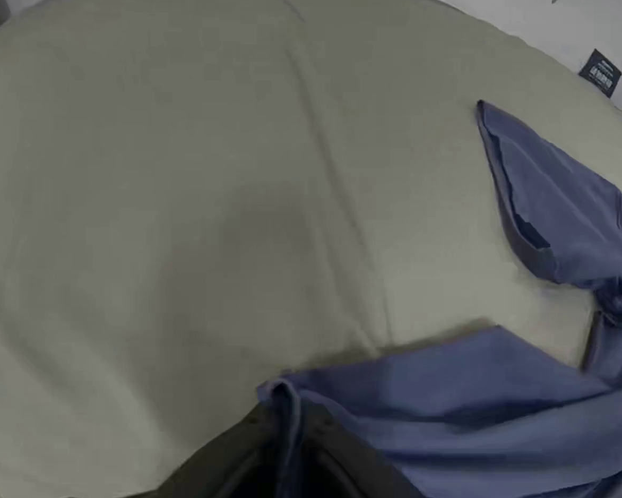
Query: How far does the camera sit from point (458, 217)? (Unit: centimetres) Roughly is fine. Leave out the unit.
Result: 17
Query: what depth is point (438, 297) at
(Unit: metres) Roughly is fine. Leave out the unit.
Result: 0.15
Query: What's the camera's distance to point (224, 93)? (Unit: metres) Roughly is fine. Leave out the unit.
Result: 0.20
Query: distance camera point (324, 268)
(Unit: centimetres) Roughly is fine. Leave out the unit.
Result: 15
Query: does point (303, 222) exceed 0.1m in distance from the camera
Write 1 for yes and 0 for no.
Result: 1
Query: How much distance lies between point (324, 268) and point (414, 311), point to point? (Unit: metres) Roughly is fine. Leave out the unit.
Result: 0.05
